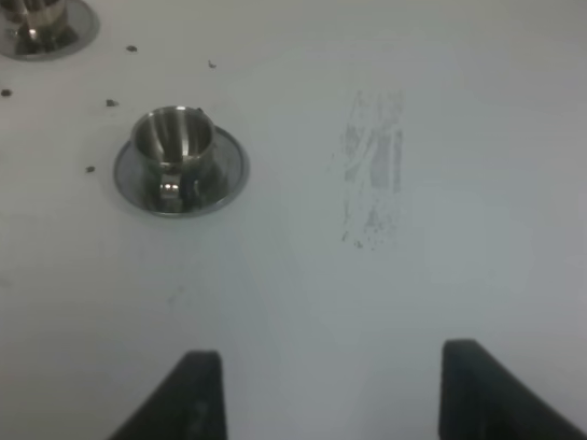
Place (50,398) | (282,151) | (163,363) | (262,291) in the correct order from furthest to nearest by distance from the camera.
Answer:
(282,151) > (262,291) > (163,363) > (50,398)

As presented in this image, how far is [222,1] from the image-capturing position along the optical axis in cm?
61.3

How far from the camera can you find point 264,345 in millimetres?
386

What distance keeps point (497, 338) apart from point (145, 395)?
0.208 m

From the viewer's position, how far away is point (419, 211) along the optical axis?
17.84 inches

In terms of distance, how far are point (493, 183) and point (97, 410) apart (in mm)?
305

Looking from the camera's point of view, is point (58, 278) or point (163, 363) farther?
point (58, 278)

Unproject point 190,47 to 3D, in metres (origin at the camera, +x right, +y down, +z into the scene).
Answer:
(-0.090, -0.150, 0.568)

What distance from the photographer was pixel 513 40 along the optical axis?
1.899 ft

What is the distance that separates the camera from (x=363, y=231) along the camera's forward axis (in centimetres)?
44.1

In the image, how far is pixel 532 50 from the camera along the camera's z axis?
571mm

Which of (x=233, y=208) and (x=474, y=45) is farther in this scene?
(x=474, y=45)

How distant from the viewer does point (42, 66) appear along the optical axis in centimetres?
54.8

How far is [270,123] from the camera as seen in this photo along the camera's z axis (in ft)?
1.668

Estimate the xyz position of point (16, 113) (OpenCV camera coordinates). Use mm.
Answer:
(-215, -83, 511)

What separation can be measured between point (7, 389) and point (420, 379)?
0.232 meters

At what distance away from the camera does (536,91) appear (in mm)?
535

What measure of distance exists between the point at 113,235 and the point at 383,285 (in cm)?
18.2

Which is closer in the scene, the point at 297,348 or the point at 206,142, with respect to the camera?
the point at 297,348

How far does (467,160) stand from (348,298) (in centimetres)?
15.5

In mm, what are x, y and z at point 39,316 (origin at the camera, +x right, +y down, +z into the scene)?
(-153, 58, 397)

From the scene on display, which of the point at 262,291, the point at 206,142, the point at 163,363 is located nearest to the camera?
the point at 163,363

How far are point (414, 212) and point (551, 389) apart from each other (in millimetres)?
144
